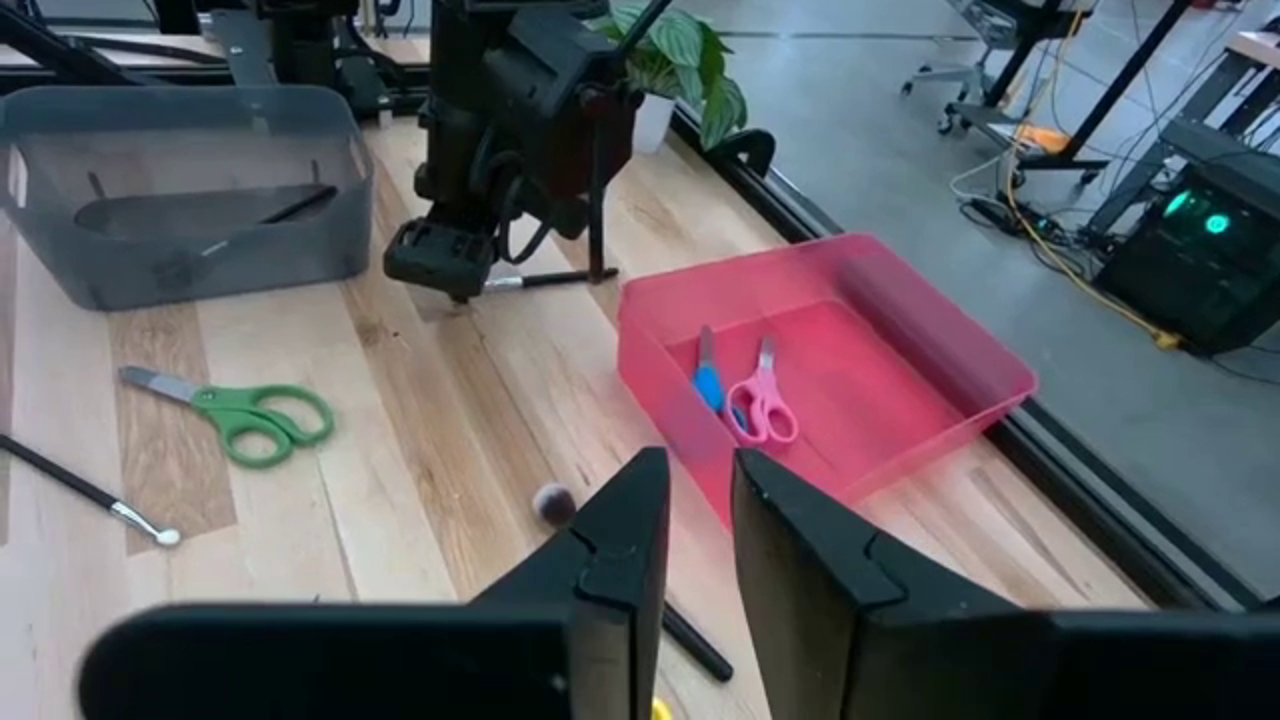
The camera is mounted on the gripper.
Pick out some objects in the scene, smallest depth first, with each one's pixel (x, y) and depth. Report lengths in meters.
1. black makeup brush: [555, 505], 0.365 m
2. green scissors: [235, 413], 0.371 m
3. pink scissors: [771, 417], 0.462 m
4. blue scissors: [707, 381], 0.466 m
5. gray plastic bin: [129, 199], 0.477 m
6. pink plastic bin: [883, 377], 0.527 m
7. green potted plant: [681, 57], 0.598 m
8. black computer tower: [1201, 263], 2.328 m

